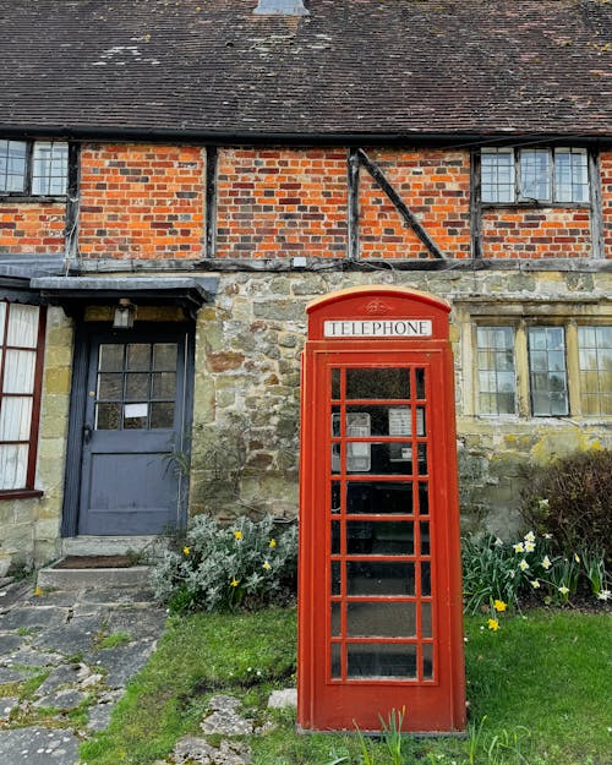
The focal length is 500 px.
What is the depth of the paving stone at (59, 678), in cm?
354.3
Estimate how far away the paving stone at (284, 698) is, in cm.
315.7
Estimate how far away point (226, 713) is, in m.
2.990
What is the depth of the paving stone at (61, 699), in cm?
327.3
